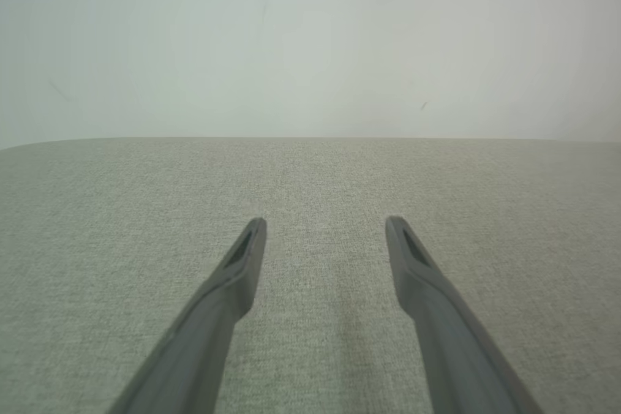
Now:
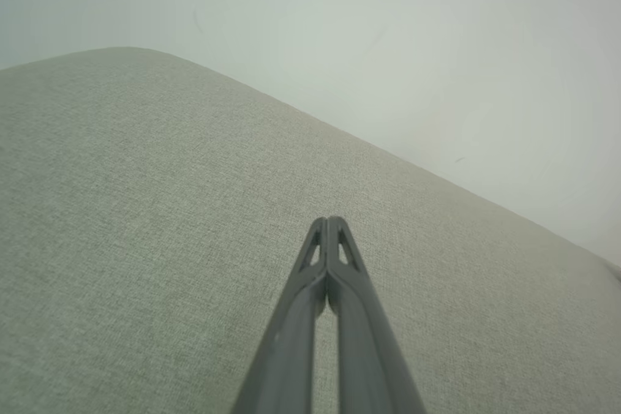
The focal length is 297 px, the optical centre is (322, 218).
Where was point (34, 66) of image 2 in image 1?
out of view
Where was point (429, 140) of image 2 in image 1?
[377, 99]
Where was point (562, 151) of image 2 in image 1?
[534, 40]
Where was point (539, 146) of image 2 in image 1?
[506, 47]
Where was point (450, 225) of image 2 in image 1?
[442, 209]
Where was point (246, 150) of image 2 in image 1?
[97, 250]
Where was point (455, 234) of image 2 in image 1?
[455, 219]
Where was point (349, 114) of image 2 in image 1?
[273, 111]
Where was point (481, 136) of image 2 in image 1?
[434, 67]
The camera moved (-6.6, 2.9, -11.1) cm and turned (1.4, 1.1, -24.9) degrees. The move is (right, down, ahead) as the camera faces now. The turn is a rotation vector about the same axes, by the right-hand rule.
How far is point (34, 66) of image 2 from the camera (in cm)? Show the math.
Match in image 1: out of view, so can't triangulate
Depth by eye ≈ 27.9 cm
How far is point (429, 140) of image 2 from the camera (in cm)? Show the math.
Match in image 1: (377, 99)
Lens distortion: small
With the camera's turn undone = (377, 99) rotated by (-1.4, -1.1, 24.9) degrees = (414, 140)
Shift in x = 414 − 429 = -15 px
Pixels from centre = 414 − 322 = 92 px
Depth = (focal length × move right − pixels from centre × move ahead) ÷ shift = (297 × (-6.6) − 92 × (-11.1)) ÷ (-15) = (-1960.2 − (-1021.2)) ÷ (-15) = -939 ÷ (-15) = 62.6 cm
